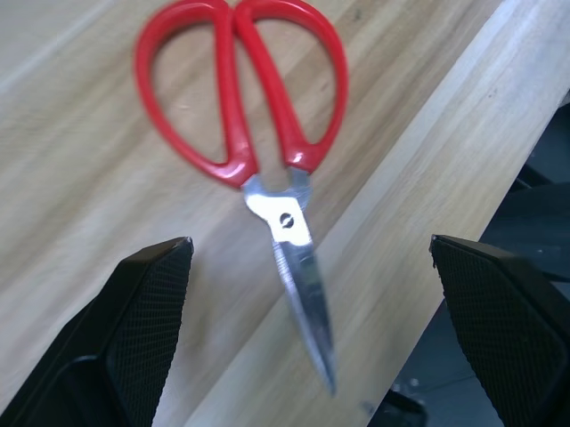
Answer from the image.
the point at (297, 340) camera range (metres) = 0.125
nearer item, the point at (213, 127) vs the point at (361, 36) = point at (213, 127)
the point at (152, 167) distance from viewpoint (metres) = 0.130
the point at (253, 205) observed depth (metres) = 0.132
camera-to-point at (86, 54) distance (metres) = 0.137
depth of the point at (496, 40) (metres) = 0.172
